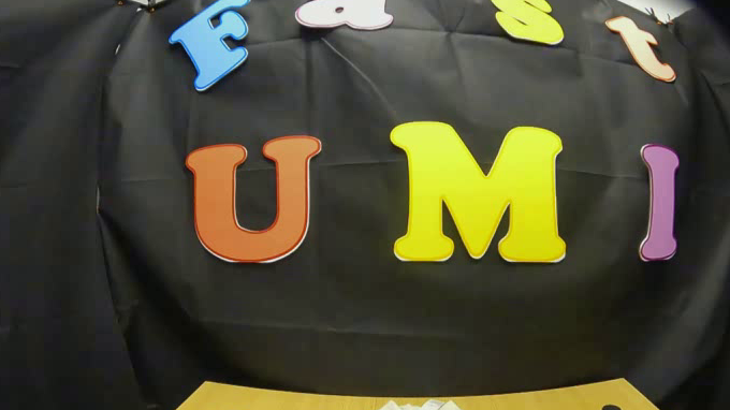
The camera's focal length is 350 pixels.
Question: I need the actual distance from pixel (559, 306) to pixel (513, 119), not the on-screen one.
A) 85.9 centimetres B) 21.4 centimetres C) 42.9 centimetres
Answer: C

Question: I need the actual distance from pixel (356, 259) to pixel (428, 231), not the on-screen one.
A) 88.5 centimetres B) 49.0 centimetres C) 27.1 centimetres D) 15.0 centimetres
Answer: D

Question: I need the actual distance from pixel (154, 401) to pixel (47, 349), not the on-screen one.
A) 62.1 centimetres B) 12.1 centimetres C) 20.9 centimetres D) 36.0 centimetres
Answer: D

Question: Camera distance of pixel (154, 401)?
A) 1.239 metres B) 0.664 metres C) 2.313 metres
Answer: B

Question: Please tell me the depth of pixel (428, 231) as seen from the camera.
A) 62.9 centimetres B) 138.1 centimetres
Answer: A

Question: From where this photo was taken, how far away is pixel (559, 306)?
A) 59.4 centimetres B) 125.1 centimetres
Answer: A

